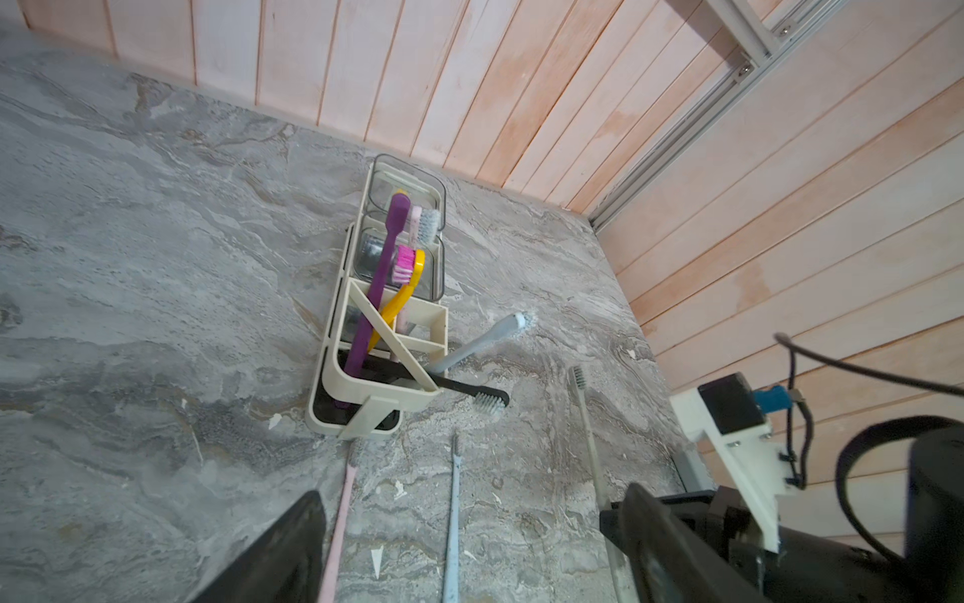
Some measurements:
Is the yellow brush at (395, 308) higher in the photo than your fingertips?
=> Yes.
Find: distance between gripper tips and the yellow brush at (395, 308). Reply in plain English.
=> Straight-line range from the fingertips to the yellow brush at (395, 308): 14.8 centimeters.
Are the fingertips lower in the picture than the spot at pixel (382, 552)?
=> No.
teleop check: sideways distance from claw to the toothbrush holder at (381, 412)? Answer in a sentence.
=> The lateral shift required before the jaws line up with the toothbrush holder at (381, 412) is 6.6 centimeters to the left.
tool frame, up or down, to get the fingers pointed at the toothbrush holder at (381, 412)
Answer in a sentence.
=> In the end effector's frame, the vertical direction toward the toothbrush holder at (381, 412) is down.
